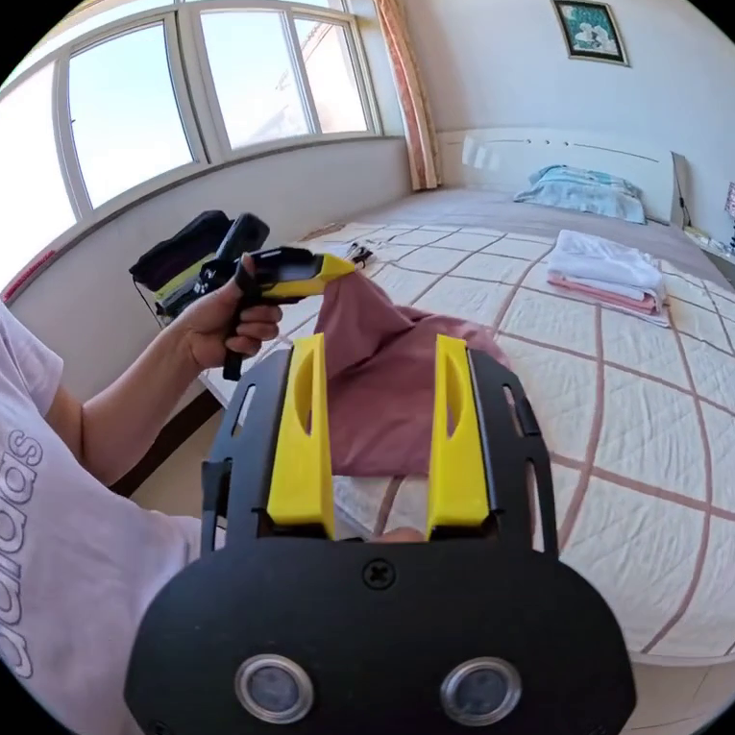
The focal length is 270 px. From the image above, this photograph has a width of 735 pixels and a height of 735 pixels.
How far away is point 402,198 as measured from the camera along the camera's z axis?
226.2 centimetres

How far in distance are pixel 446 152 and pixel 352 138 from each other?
1133mm

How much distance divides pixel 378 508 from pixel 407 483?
6.9 centimetres

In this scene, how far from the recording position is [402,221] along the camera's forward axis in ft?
5.03

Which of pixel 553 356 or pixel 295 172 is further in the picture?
pixel 295 172

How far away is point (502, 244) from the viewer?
3.171ft

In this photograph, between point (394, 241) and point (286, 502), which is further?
point (394, 241)

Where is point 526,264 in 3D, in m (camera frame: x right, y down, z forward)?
(0.541, -0.360, 0.792)

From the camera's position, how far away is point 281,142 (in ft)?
5.16

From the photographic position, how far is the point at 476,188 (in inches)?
86.42

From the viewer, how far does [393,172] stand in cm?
219.1

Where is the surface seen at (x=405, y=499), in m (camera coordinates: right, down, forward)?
(0.054, 0.190, 0.359)

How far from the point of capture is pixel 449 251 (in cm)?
98.6

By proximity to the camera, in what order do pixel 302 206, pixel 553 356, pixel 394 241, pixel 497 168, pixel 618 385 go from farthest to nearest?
pixel 497 168 → pixel 302 206 → pixel 394 241 → pixel 553 356 → pixel 618 385

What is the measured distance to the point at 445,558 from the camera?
4.5 centimetres

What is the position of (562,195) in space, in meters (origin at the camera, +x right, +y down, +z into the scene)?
(1.460, -1.336, 1.471)

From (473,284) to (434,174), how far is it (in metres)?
2.34

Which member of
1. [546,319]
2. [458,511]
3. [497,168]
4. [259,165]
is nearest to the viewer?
[458,511]

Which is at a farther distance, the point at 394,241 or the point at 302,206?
the point at 302,206

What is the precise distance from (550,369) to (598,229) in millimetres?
1386

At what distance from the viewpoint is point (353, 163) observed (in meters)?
1.88

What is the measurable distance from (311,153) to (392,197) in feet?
3.03

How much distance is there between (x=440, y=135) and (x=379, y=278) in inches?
102.56
